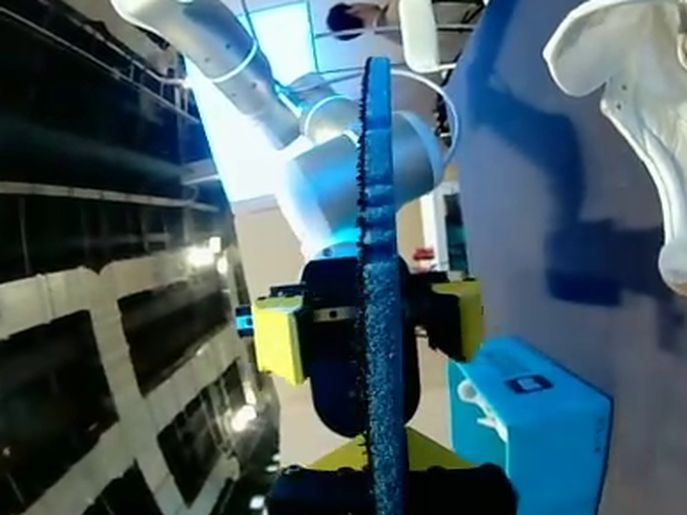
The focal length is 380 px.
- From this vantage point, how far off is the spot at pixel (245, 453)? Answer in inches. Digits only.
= 232.6
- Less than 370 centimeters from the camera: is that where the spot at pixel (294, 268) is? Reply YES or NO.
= YES
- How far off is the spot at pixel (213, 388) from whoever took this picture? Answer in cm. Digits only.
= 557.0
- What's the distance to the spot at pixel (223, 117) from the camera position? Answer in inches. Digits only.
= 71.3
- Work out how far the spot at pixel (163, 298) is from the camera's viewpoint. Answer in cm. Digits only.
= 497.0
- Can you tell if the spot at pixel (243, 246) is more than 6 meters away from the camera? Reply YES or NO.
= NO
